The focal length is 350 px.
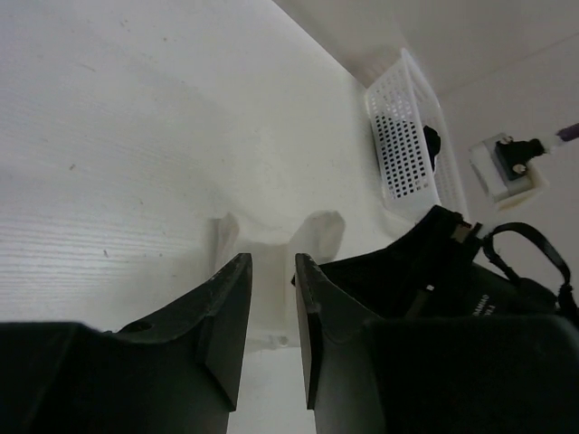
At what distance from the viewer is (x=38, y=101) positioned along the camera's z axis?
0.24 m

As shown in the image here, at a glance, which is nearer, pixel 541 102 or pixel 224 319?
pixel 224 319

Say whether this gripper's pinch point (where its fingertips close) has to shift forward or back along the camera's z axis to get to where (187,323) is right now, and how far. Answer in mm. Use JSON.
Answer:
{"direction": "back", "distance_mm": 73}

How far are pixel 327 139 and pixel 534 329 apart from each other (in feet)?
1.80

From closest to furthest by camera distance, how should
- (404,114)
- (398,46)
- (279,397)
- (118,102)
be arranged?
(118,102)
(279,397)
(404,114)
(398,46)

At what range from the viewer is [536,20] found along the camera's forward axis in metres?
0.66

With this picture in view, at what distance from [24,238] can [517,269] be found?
0.81 meters

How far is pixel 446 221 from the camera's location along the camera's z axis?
0.676 ft

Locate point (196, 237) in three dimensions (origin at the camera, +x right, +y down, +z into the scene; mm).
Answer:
(-76, 14, 314)

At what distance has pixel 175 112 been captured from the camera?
1.084 ft

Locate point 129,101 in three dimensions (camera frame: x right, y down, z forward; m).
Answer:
(-0.129, -0.101, 0.295)

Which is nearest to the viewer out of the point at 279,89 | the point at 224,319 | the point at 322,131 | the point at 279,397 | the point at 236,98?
the point at 224,319

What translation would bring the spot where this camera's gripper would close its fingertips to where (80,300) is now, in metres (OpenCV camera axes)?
(-0.128, 0.035, 0.079)

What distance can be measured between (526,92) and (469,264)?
750mm

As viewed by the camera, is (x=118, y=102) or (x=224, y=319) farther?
(x=118, y=102)

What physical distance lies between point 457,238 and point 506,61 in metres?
0.77

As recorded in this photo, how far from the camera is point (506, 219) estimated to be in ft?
2.42

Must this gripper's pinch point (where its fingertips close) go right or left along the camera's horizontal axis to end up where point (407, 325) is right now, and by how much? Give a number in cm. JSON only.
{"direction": "right", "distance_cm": 1.7}

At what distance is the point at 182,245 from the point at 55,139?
120 mm

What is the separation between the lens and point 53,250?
224 millimetres

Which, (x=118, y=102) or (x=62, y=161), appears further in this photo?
(x=118, y=102)

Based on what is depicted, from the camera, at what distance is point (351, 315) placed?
8.1 centimetres

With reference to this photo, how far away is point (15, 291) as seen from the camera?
204 millimetres

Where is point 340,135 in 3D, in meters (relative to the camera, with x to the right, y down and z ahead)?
(0.099, -0.149, 0.605)

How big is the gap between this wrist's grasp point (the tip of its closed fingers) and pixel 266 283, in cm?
22.6

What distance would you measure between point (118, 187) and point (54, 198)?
0.05 m

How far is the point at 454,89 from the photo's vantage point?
845mm
